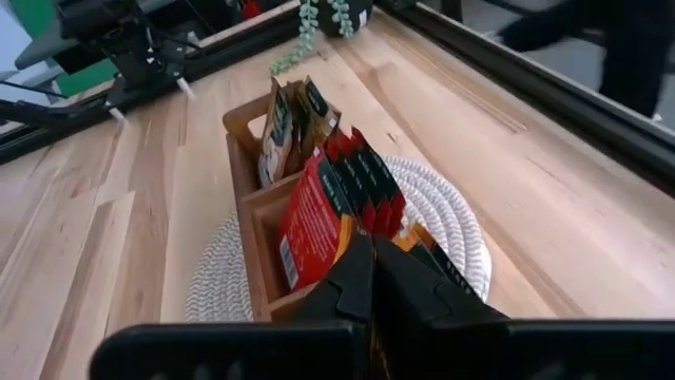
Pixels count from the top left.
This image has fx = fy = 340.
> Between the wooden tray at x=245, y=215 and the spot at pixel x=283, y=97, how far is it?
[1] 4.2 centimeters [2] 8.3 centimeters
[2]
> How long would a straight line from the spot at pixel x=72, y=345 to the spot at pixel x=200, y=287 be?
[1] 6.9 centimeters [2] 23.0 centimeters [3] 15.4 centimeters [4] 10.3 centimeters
[4]
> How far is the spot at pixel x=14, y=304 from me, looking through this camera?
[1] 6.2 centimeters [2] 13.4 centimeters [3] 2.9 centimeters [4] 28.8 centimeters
[4]
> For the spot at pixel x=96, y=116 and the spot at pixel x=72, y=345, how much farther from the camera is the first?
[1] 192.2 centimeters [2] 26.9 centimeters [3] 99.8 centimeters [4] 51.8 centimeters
[2]
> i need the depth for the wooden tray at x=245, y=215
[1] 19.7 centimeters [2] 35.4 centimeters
[1]
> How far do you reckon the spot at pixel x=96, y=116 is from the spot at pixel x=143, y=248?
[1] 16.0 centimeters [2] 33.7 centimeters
[2]
